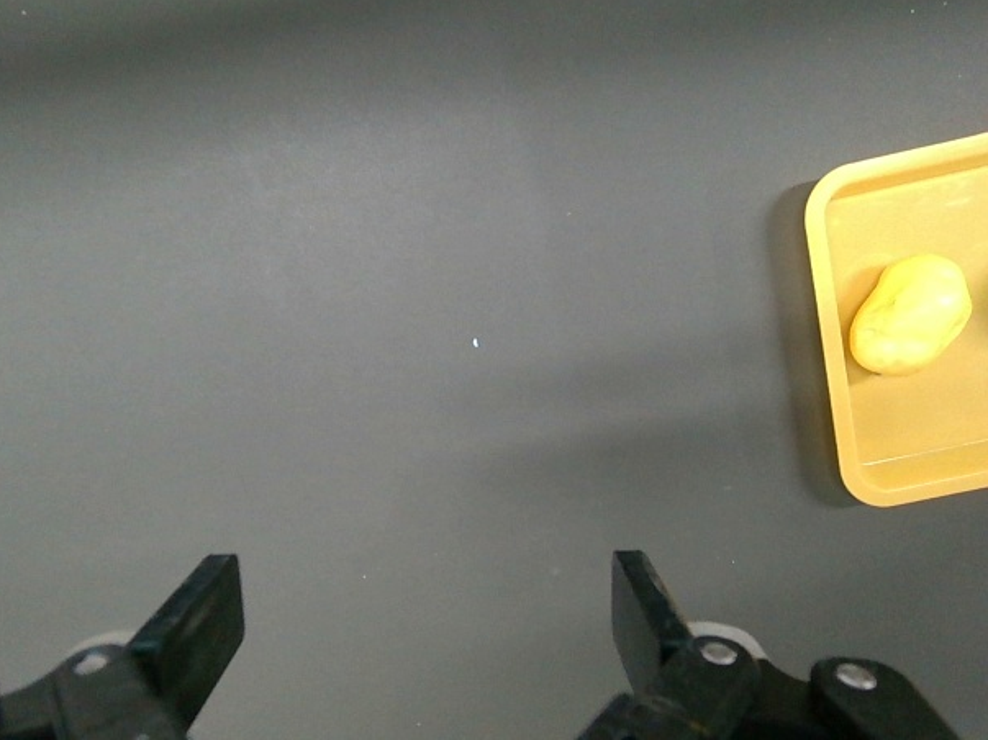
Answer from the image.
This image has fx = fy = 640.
the yellow potato at x=916, y=310 ahead of fingertips along the gripper's pointing direction: 29.4cm
the yellow potato at x=916, y=310 horizontal offset from tool tip: right 33.1cm
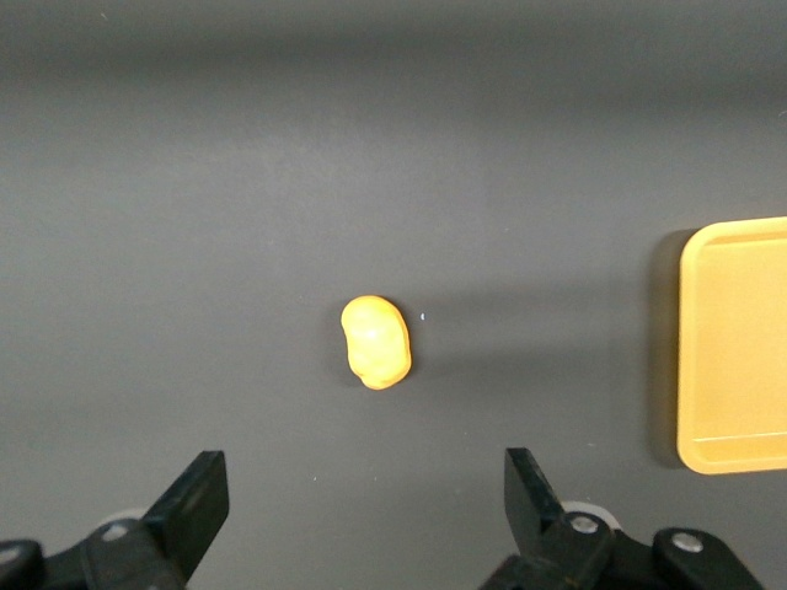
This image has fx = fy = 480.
the yellow potato at x=373, y=322 ahead of fingertips along the gripper's pointing direction: 28.7cm
